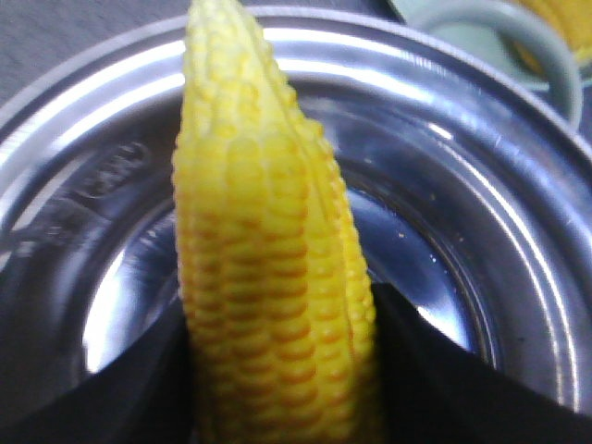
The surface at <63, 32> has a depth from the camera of 11.3 inches.
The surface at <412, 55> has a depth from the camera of 6.2 inches.
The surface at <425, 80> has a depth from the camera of 6.3 inches.
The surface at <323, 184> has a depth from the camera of 3.7 inches.
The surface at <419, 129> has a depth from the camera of 6.6 inches.
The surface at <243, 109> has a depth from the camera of 3.6 inches.
